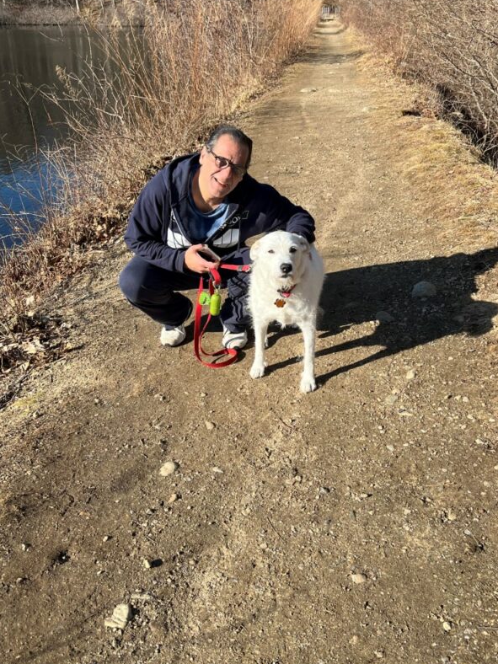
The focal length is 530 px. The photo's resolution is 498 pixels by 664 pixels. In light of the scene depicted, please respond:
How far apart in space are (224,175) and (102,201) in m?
3.96

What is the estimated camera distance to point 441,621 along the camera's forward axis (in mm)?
2029

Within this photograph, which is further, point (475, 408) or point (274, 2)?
point (274, 2)

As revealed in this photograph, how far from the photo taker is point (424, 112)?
9136mm

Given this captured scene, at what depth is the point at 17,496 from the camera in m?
2.76

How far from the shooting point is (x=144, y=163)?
750 centimetres

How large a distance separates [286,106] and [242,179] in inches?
372

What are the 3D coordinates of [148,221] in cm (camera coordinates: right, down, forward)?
(-65, -72, 341)

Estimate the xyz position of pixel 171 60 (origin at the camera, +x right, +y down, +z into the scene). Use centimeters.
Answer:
(-122, -429, 813)

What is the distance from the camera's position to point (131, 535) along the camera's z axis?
99.3 inches

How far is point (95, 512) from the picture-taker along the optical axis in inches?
104

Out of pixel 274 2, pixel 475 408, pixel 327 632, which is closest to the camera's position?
pixel 327 632

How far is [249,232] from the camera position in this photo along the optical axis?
3.54 metres

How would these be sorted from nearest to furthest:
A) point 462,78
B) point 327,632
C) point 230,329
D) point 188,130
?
1. point 327,632
2. point 230,329
3. point 462,78
4. point 188,130

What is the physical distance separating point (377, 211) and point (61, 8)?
43.7 meters

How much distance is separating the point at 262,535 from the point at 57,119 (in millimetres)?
12755

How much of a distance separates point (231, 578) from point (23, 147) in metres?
10.7

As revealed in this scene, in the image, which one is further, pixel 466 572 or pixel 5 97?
pixel 5 97

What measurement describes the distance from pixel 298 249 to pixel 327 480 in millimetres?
1211

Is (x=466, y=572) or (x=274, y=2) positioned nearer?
(x=466, y=572)

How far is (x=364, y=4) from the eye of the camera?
70.6ft

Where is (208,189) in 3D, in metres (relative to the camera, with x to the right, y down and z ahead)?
(-0.24, -0.86, 3.15)

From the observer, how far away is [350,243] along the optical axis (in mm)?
5127
